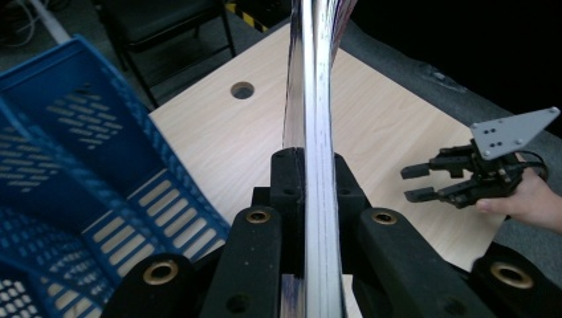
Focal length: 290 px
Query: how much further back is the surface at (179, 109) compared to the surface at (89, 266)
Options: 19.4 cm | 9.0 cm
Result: 19.4 cm
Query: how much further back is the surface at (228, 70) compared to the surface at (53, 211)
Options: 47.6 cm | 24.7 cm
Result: 24.7 cm
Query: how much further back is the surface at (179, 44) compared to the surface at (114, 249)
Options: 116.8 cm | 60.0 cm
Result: 116.8 cm
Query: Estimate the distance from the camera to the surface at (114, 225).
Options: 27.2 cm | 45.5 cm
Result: 45.5 cm
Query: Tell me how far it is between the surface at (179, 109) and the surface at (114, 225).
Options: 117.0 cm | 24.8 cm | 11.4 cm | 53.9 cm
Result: 24.8 cm
